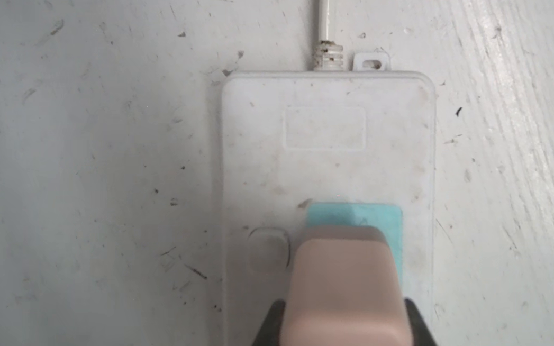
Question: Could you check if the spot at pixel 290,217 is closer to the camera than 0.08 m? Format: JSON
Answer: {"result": false}

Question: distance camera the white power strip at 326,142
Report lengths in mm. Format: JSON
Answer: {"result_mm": 126}

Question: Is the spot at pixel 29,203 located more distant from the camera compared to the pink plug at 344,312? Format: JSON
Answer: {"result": true}

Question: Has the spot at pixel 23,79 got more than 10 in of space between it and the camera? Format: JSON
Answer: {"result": false}

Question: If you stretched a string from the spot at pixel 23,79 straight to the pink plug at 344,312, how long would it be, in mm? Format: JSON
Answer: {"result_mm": 183}

